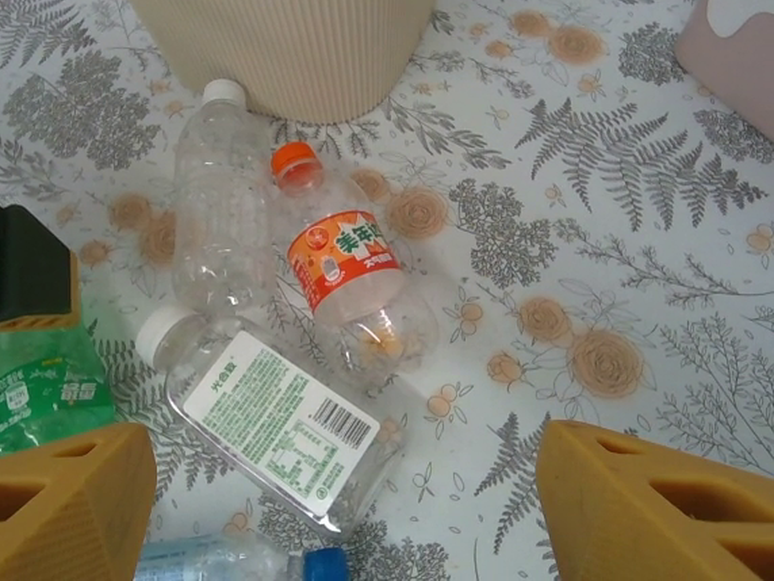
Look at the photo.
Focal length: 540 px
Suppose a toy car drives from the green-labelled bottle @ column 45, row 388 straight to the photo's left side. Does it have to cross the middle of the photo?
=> no
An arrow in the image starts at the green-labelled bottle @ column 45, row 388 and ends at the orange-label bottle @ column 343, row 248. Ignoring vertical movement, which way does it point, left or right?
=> right
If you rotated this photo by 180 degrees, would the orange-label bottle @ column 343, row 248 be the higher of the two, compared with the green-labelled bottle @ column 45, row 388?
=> no
